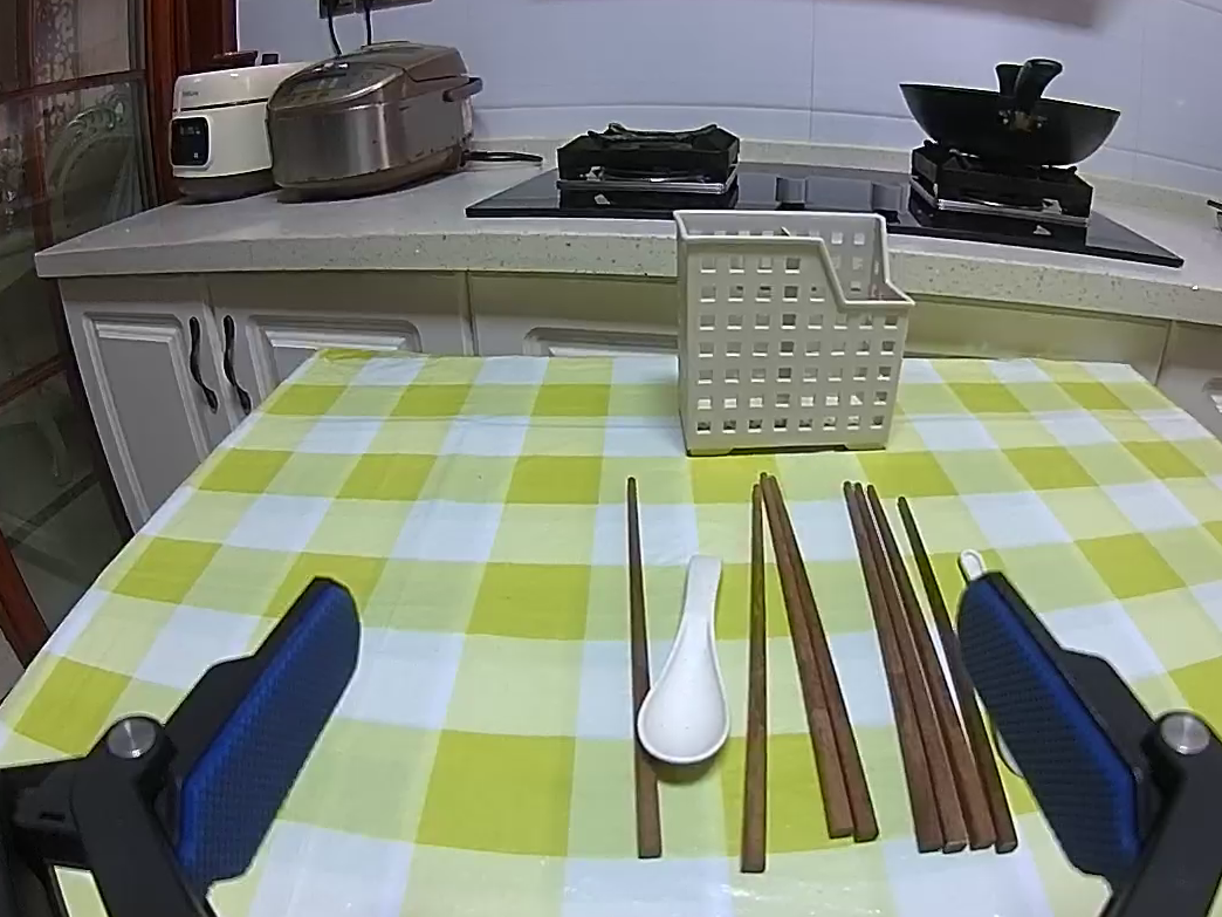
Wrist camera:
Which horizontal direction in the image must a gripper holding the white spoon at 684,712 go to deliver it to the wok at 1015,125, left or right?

right

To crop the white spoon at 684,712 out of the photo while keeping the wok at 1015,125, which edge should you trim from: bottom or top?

bottom

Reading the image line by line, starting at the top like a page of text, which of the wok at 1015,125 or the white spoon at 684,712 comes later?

the white spoon

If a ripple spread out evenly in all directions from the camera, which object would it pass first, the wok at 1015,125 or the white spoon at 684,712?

the white spoon

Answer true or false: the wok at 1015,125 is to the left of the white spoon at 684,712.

false

